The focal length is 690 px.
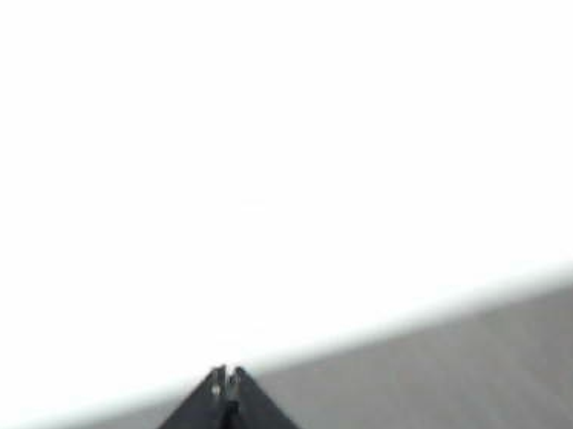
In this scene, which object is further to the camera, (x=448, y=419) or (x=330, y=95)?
(x=330, y=95)

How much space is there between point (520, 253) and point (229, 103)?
41.6cm

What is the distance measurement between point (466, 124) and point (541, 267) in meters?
0.231

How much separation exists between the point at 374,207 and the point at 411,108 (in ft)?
0.386

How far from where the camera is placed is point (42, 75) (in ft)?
2.186

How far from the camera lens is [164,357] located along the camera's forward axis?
821 millimetres

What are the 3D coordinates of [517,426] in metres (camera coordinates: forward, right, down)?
(0.654, 0.211, 0.196)

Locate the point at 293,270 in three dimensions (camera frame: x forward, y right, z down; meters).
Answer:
(0.814, 0.008, 0.066)

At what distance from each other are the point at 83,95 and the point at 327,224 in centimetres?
30.2

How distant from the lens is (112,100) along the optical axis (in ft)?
2.265

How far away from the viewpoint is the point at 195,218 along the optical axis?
76.0 cm

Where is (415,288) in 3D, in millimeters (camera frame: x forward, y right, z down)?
(865, 158, 92)

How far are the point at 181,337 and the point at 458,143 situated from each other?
387 millimetres

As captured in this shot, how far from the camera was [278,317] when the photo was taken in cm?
83.6

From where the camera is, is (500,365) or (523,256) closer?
(500,365)

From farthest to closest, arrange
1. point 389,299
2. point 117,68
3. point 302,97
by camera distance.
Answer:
point 389,299 → point 302,97 → point 117,68

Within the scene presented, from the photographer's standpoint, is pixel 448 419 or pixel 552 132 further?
pixel 552 132

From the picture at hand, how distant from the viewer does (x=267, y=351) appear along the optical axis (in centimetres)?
85.1

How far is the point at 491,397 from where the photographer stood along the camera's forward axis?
702 mm

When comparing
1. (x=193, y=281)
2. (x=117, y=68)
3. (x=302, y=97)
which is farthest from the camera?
(x=193, y=281)

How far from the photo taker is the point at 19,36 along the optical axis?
0.647 meters

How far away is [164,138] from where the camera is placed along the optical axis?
2.353 ft

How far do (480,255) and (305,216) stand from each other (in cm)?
23.3
